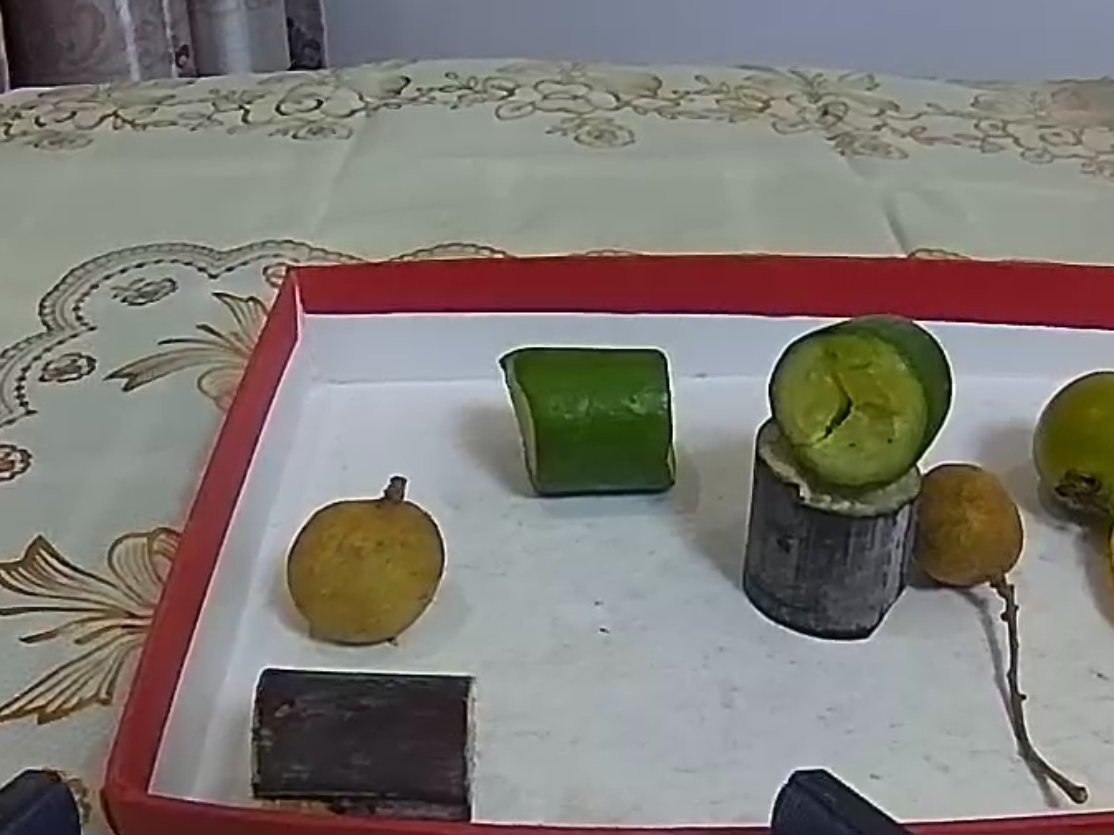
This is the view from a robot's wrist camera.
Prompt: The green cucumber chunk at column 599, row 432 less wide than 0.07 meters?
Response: yes

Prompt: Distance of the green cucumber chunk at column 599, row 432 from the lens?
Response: ~0.268 meters

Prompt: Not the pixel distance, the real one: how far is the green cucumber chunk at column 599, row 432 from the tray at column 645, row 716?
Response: ~0.068 meters

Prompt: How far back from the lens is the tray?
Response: ~0.227 meters

